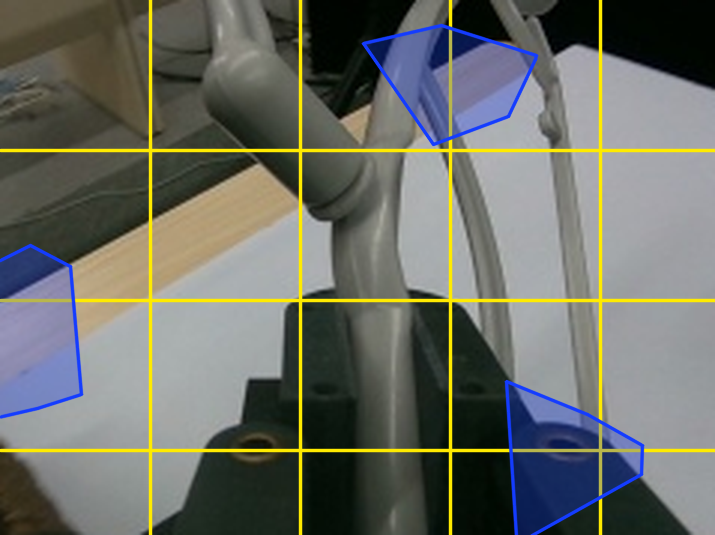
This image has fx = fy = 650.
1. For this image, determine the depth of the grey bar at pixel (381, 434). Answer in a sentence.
It's about 0.085 m away.
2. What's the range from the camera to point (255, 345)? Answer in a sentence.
The depth is 0.404 m.
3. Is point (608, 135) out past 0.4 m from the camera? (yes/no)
Yes.
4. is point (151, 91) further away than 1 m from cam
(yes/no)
Yes.
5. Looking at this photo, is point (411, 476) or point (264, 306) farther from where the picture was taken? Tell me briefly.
Probably point (264, 306).
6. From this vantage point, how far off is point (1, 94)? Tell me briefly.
Somewhere near 1.967 m.
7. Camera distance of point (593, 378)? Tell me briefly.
Approximately 0.347 m.
